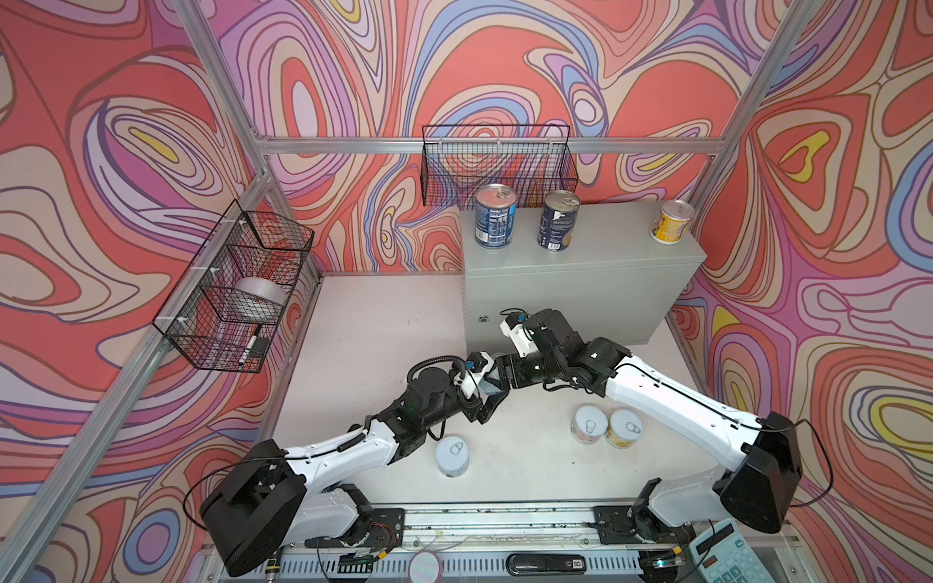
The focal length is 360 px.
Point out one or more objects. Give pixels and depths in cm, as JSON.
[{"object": "green circuit board", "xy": [354, 562], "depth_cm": 71.4}]
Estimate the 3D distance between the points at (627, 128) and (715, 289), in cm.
49.8
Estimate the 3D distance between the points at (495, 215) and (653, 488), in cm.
60.4
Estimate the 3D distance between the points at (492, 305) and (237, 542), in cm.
67.4
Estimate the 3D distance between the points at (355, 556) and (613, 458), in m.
0.605
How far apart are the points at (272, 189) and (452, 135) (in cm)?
51.3
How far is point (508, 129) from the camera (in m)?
0.931
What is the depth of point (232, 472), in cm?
44.3
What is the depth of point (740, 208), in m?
0.874
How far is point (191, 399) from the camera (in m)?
0.717
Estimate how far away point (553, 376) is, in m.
0.636
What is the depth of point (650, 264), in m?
0.818
